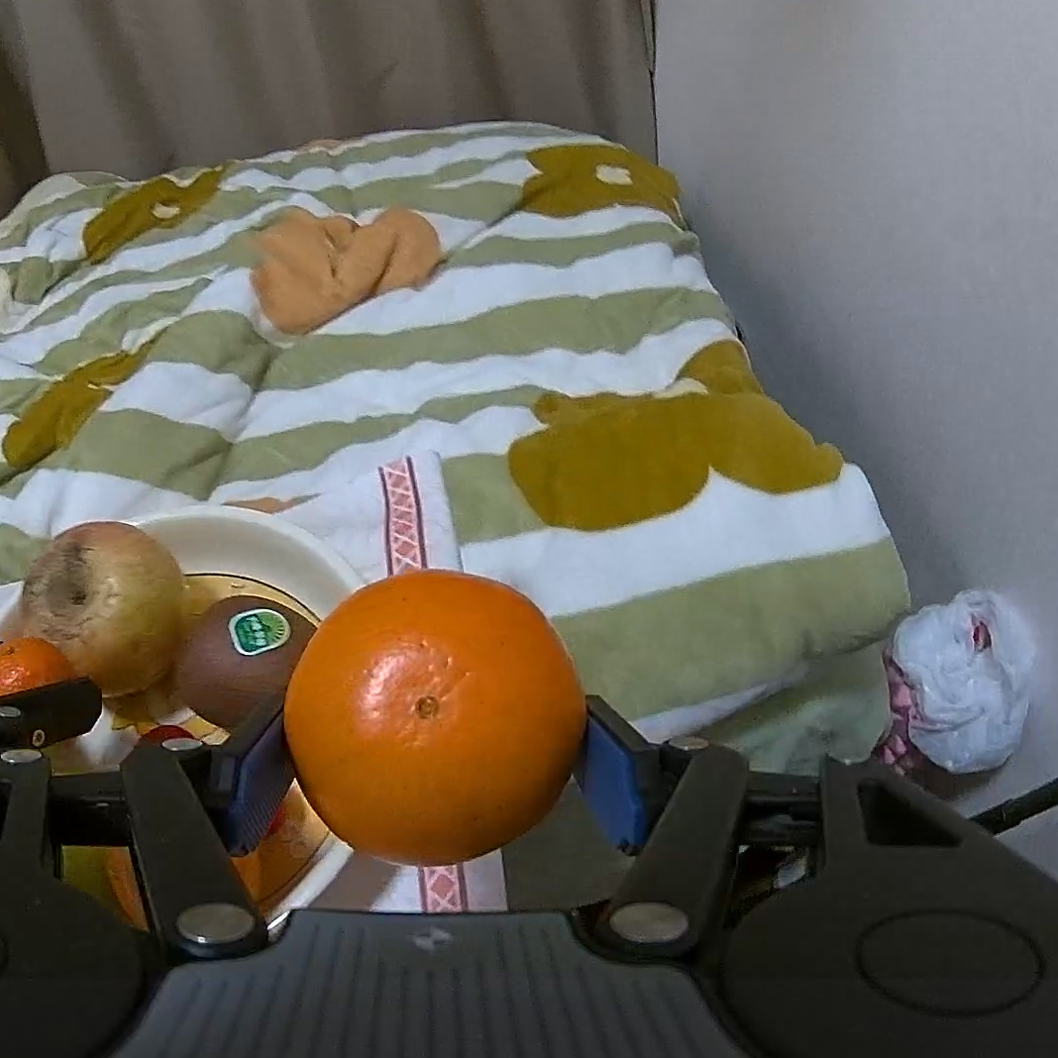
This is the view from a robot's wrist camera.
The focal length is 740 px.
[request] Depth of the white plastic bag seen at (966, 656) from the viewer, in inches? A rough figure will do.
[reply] 20 in
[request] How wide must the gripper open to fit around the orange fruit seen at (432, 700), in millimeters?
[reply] 51 mm
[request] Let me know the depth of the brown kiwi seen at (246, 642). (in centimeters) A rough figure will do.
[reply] 26 cm
